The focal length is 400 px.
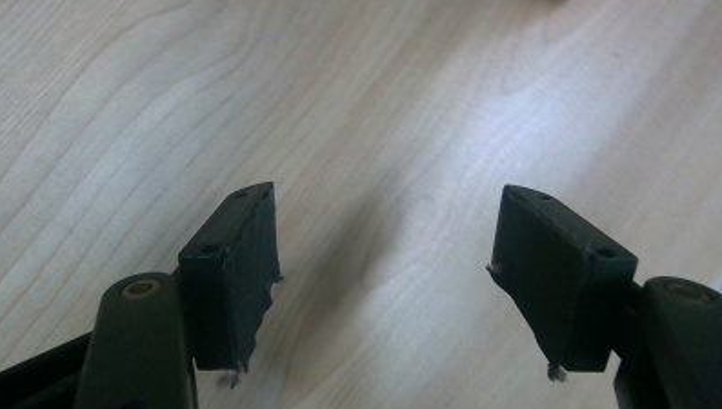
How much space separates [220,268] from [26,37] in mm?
140

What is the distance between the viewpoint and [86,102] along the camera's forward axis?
0.143 m

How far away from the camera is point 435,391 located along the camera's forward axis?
0.523ft

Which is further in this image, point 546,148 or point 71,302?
point 546,148

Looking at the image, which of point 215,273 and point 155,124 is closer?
point 215,273

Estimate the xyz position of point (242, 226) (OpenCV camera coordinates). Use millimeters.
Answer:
(-24, 4, 81)

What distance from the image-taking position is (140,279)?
7.0 centimetres

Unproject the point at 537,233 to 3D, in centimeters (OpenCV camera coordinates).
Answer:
(3.8, 0.6, 8.6)

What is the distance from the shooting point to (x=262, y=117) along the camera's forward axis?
5.93 inches

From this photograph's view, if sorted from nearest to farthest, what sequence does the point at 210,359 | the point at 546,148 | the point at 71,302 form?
the point at 210,359
the point at 71,302
the point at 546,148

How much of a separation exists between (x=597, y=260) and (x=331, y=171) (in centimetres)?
10.2

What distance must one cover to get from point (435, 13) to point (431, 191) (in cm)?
7.2

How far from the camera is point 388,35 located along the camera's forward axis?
0.156 meters

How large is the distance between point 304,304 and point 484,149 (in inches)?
3.72

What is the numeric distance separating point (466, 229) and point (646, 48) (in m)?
0.111

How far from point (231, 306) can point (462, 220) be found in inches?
4.30

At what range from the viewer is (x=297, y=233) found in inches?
6.01

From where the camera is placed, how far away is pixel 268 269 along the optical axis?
0.096m

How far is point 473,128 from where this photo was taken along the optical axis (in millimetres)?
160

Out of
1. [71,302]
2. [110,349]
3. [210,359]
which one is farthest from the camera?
[71,302]

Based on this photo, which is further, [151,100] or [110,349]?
[151,100]

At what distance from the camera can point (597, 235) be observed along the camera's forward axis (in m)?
0.077

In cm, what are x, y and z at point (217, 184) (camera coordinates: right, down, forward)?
(-5.5, -0.8, 14.9)
